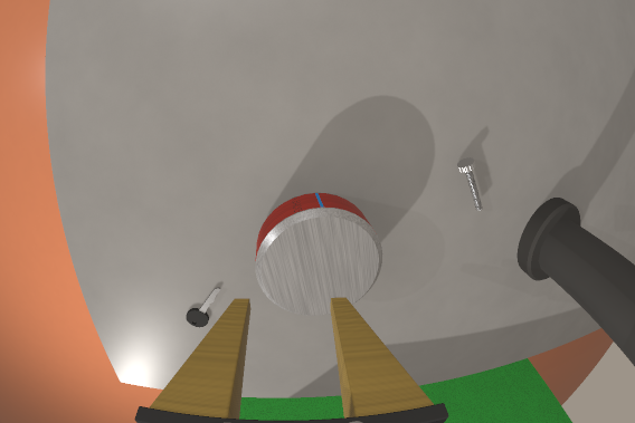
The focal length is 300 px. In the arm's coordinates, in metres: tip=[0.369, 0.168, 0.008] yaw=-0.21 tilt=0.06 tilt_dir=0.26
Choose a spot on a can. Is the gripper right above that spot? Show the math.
Can: pixel (316, 253)
Going straight down, the gripper lands at: (285, 250)
Offset right in the image ≈ 0.019 m
Offset up in the image ≈ -0.004 m
Image right, in the arm's axes = (cos(yaw), sin(yaw)) = (cos(-0.21), sin(-0.21)) = (0.978, -0.208)
Image up, in the arm's axes = (-sin(yaw), cos(yaw)) = (0.208, 0.978)
Move = offset right × image right + offset up × image up = 0.019 × (0.978, -0.208) + (-0.004) × (0.208, 0.978) = (0.018, -0.008) m
Goal = tip + move = (0.369, 0.168) + (0.018, -0.008) = (0.387, 0.160) m
Length of the move = √(0.018² + (-0.008)²) = 0.01970 m
Lined up (within 0.02 m)? 0.01970 < 0.02, so yes
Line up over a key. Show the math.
Key: pixel (201, 313)
Going straight down, the gripper lands at: (285, 250)
Offset right in the image ≈ -0.071 m
Offset up in the image ≈ -0.079 m
Image right, in the arm's axes = (cos(yaw), sin(yaw)) = (cos(-0.21), sin(-0.21)) = (0.978, -0.208)
Image up, in the arm's axes = (-sin(yaw), cos(yaw)) = (0.208, 0.978)
Move = offset right × image right + offset up × image up = -0.071 × (0.978, -0.208) + (-0.079) × (0.208, 0.978) = (-0.086, -0.062) m
Goal = tip + move = (0.369, 0.168) + (-0.086, -0.062) = (0.283, 0.106) m
Length of the move = √((-0.086)² + (-0.062)²) = 0.106 m
Lined up before moving (within 0.02 m)? 0.106 ≥ 0.02, so no
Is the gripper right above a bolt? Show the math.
Bolt: pixel (466, 167)
Going straight down, the gripper lands at: (285, 250)
Offset right in the image ≈ 0.132 m
Offset up in the image ≈ 0.047 m
Image right, in the arm's axes = (cos(yaw), sin(yaw)) = (cos(-0.21), sin(-0.21)) = (0.978, -0.208)
Image up, in the arm's axes = (-sin(yaw), cos(yaw)) = (0.208, 0.978)
Move = offset right × image right + offset up × image up = 0.132 × (0.978, -0.208) + 0.047 × (0.208, 0.978) = (0.139, 0.019) m
Goal = tip + move = (0.369, 0.168) + (0.139, 0.019) = (0.508, 0.187) m
Length of the move = √(0.139² + 0.019²) = 0.140 m
Lined up (within 0.02 m)? 0.140 ≥ 0.02, so no
